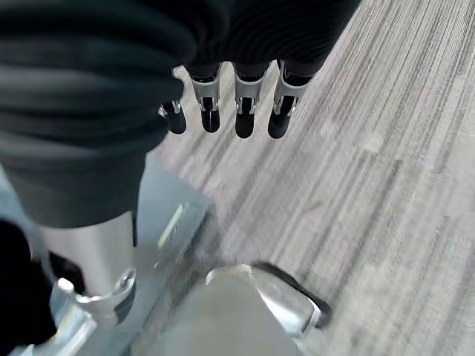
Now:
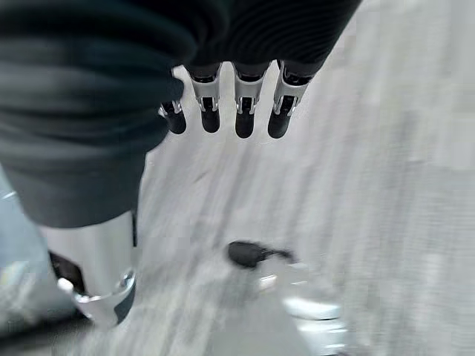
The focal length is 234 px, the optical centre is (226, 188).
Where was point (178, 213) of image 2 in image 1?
[295, 241]
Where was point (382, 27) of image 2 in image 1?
out of view
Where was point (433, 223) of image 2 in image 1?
out of view
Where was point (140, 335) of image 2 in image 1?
out of view
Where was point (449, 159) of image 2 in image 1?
out of view
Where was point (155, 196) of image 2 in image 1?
[266, 210]
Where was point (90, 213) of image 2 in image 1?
on the gripper
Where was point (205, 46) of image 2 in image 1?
on the gripper
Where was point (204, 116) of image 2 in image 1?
on the gripper
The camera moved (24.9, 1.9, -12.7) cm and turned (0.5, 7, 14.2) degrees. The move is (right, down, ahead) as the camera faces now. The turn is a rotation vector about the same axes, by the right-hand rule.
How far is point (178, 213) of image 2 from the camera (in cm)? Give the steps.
In image 1: (295, 241)
Lens distortion: small
Without the rotation = (295, 241) rotated by (-0.5, -7, -14.2) degrees = (276, 227)
Disparity in x = 276 - 178 = 98 px
Pixels from centre = 276 - 226 = 50 px
Depth = (focal length · move right - pixels from centre · move ahead) / disparity = (234 · 24.9 - 50 · (-12.7)) / 98 = (5826.6 - (-635)) / 98 = 6461.6 / 98 = 65.9 cm
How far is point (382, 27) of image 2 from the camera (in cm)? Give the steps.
In image 1: out of view, so can't triangulate
Estimated depth ≈ 66.8 cm
